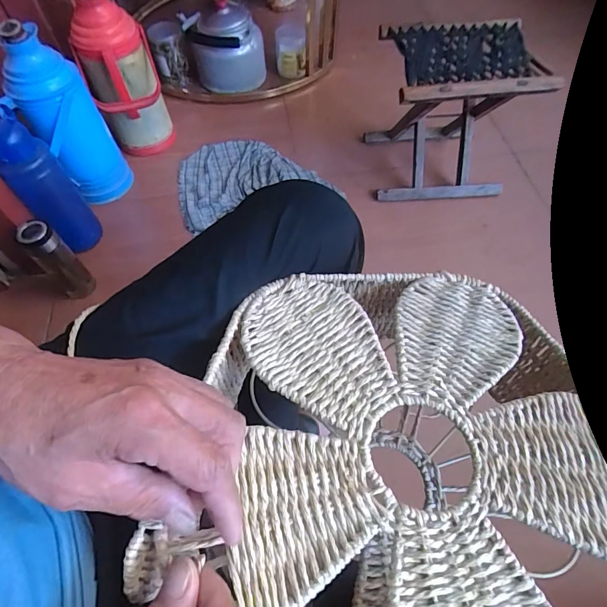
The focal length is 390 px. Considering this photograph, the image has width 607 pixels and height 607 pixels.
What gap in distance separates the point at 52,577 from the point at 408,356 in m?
0.278

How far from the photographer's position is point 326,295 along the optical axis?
357mm

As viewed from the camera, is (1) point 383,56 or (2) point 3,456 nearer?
(2) point 3,456

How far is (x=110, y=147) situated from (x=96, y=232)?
210 mm

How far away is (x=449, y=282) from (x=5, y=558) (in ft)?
1.250

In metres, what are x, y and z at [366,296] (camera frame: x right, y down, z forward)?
(0.064, -0.007, 0.400)

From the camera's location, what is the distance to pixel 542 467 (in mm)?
279

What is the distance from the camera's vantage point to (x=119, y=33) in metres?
0.847

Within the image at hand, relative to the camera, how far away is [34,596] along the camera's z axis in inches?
8.41

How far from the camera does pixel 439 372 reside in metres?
0.321

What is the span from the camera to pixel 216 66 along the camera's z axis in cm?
119.1

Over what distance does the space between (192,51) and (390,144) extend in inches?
25.27

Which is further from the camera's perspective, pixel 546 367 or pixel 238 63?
pixel 238 63

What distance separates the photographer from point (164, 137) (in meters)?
1.080

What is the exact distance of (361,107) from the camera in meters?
1.223

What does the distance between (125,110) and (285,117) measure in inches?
18.07

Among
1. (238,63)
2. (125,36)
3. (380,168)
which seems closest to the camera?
(125,36)

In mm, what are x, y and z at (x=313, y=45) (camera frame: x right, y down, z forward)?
(36, -891, 1363)

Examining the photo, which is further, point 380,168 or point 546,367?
point 380,168

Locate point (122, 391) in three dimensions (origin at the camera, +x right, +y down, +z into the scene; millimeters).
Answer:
(-91, 44, 199)

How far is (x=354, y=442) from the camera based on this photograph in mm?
283

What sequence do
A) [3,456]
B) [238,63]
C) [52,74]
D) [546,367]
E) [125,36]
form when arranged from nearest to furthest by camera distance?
1. [3,456]
2. [546,367]
3. [52,74]
4. [125,36]
5. [238,63]

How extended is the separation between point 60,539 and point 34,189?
0.750 meters
